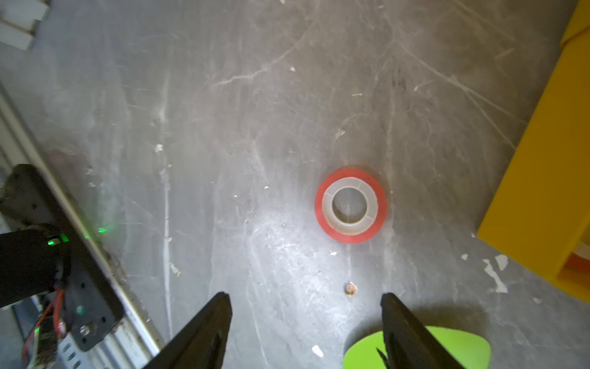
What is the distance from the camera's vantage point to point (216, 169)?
7.13 inches

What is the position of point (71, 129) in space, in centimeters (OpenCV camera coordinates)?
(-24.4, -5.5, 22.1)

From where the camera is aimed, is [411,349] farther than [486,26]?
No

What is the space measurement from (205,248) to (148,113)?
131 millimetres

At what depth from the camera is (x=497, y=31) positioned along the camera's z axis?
129 mm

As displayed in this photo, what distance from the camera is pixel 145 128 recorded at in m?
0.198

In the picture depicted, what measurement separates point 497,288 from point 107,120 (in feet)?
1.165

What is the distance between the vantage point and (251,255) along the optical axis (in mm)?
177

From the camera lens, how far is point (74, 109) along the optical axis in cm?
21.9

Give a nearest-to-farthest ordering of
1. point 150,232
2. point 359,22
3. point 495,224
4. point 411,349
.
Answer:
point 411,349 < point 495,224 < point 359,22 < point 150,232

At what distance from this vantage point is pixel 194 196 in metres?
0.188

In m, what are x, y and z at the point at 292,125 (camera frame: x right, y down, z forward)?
(-0.006, -0.043, 0.163)

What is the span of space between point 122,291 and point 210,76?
0.220 meters

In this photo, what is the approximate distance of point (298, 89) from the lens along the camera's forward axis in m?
0.160

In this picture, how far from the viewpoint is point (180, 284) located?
196 mm

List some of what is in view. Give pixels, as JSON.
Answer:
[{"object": "red transparent tape", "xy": [351, 206]}]

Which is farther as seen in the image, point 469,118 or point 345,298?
point 345,298

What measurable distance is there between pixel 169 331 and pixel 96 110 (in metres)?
0.219
